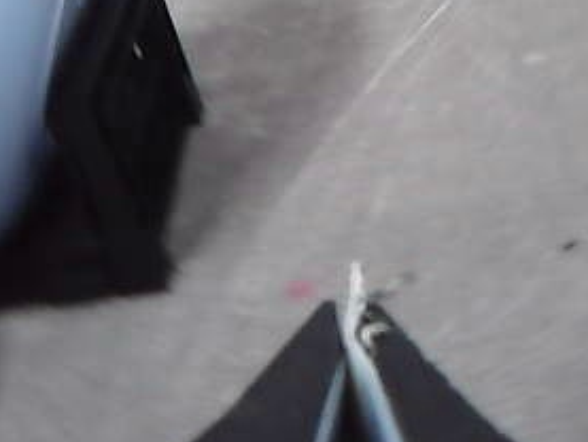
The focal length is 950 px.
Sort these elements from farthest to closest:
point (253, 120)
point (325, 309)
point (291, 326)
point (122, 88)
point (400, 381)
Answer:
point (253, 120), point (122, 88), point (291, 326), point (325, 309), point (400, 381)

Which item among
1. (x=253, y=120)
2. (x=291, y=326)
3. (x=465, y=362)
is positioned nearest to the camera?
(x=465, y=362)

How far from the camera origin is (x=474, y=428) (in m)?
0.095

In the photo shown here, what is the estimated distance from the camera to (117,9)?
33.0 cm

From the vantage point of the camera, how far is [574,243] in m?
0.302

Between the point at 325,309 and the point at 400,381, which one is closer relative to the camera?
the point at 400,381

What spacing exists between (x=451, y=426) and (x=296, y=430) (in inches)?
0.60

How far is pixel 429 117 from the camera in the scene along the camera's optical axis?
377mm

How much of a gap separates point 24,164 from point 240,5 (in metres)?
0.235

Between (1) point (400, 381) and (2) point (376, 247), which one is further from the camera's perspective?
(2) point (376, 247)

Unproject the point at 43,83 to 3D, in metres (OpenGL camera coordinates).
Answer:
(-0.073, 0.040, -0.283)

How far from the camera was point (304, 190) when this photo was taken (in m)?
0.363

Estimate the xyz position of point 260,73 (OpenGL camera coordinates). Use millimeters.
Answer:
(-16, 68, -440)

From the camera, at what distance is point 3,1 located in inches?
10.06

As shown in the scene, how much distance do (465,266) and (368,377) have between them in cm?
20.7

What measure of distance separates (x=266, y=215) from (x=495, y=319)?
0.104 metres

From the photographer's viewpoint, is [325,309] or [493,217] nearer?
[325,309]

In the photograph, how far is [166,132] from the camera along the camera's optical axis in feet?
1.266

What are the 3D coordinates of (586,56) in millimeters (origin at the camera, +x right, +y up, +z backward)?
(120, 67, -382)

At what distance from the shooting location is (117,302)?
34.1 cm

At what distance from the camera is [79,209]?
341 mm

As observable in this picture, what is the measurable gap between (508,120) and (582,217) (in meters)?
0.065
